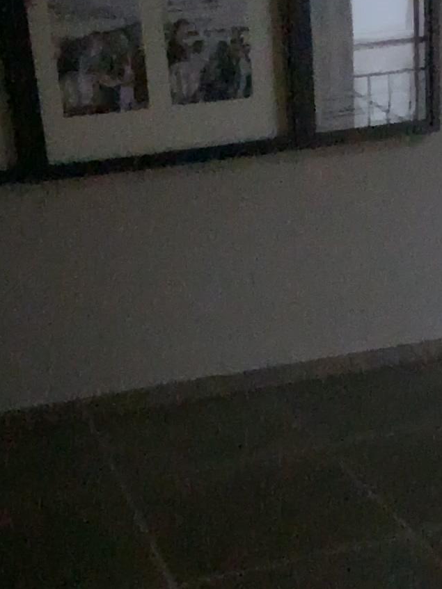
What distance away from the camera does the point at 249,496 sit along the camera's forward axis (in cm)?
328

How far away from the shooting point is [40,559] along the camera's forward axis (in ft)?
9.86

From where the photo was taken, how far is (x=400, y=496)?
3.20 meters

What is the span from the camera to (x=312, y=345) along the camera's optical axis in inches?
168

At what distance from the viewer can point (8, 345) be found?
394 cm

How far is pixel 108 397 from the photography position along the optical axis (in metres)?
4.08

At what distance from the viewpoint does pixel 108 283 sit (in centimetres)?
400

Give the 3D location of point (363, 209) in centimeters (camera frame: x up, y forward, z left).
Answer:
(32, 420, -54)

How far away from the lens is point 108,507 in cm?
329

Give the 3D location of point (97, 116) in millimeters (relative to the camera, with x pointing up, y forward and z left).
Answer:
(602, 3835, 418)

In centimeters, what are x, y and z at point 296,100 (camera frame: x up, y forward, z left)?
(69, 405, -27)

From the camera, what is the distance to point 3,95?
3.72 meters
